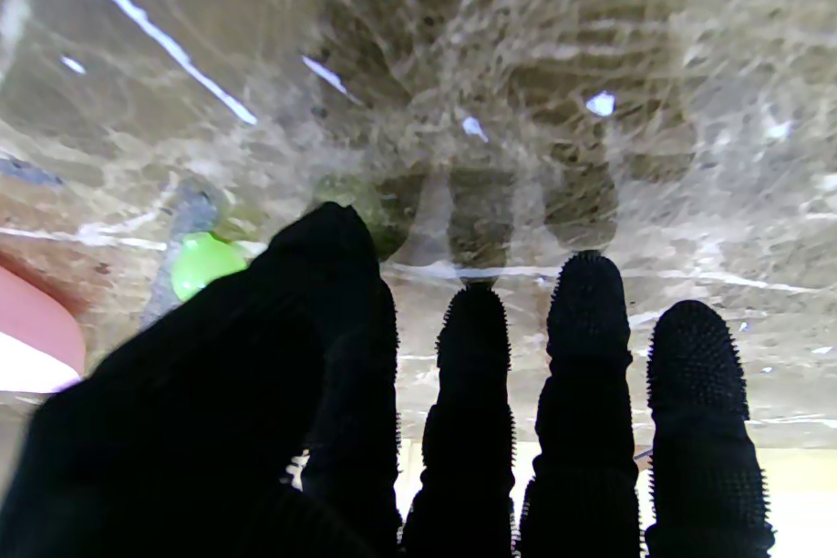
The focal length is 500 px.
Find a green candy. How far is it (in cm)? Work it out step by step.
Position in the image: (210, 259)
Edges: (172, 275), (229, 244)
Span in pixels = √((229 − 172)² + (275 − 244)²) = 65 px
Physical span ≈ 1.7 cm
Depth = focal length × physical span / span in pixels = 500 × 1.7 / 65 = 13.1 cm
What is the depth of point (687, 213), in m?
0.118
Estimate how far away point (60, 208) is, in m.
0.128
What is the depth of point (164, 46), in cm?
8.6
